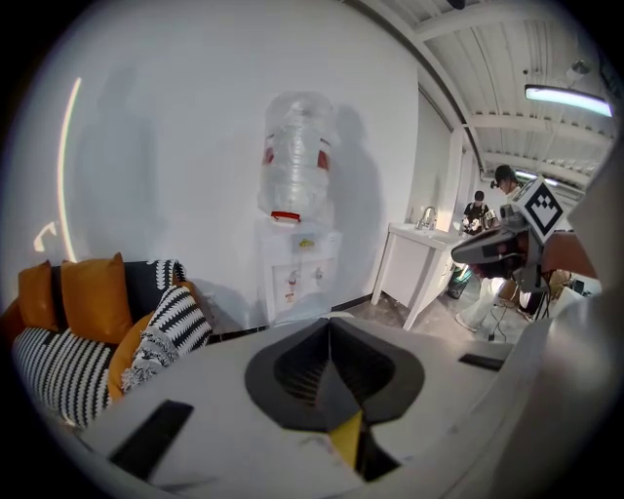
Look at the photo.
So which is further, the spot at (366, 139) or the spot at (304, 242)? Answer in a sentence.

That's the spot at (366, 139).

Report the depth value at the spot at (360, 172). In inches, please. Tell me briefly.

32.9 inches from the camera.

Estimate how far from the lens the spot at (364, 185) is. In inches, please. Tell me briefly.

Close to 34.7 inches.

